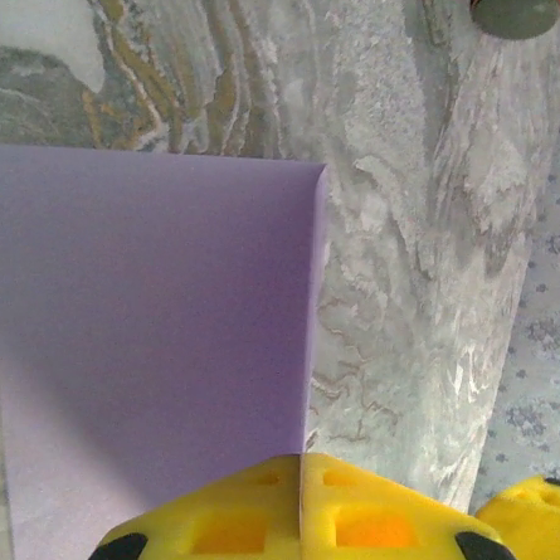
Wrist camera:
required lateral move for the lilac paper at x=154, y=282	Left
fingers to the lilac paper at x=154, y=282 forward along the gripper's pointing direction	2.2 centimetres
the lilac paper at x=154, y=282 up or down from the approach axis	Up
